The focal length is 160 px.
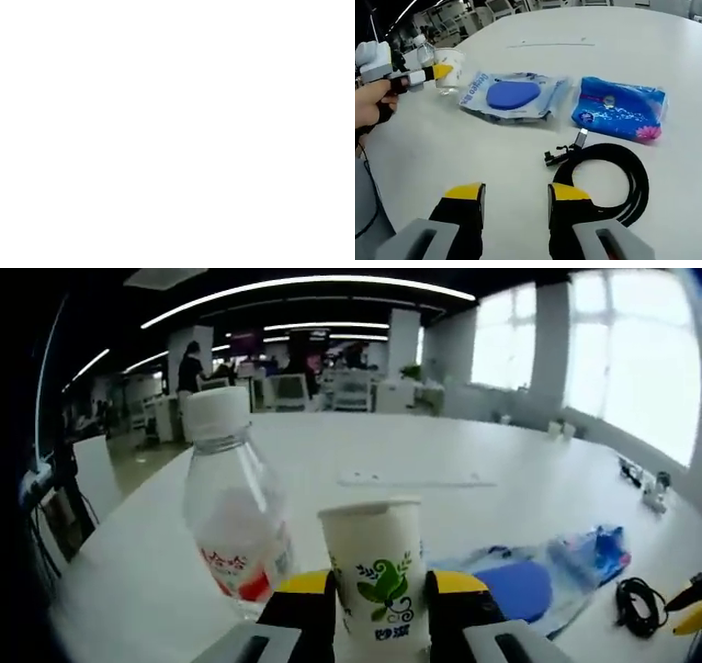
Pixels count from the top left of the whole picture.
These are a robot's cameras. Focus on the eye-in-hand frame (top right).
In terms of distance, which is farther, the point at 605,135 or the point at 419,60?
the point at 419,60

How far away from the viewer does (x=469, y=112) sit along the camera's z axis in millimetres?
308

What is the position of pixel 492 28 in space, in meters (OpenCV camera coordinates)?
(-0.196, -0.579, 0.789)

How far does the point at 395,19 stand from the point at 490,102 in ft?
20.423

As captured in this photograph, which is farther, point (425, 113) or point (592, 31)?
point (592, 31)

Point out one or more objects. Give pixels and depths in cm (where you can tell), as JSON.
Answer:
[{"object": "table", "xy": [693, 39]}, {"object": "coiled black cable", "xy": [608, 180]}, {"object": "white counter", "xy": [490, 157], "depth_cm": 22.5}]

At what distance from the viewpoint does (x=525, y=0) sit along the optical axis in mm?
2728

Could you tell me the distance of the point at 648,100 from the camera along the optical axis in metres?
0.179

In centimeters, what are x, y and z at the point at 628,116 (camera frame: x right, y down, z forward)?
(13.8, -1.4, 19.5)

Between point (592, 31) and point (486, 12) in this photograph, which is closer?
point (592, 31)

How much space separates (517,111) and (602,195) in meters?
0.174

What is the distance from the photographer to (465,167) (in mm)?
223

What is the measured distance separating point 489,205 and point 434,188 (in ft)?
0.337

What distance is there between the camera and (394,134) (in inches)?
13.69

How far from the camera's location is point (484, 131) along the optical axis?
262 mm

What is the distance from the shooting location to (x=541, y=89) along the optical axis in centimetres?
28.1

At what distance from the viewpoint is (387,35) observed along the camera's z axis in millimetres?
3228

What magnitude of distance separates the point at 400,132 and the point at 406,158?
12.5cm
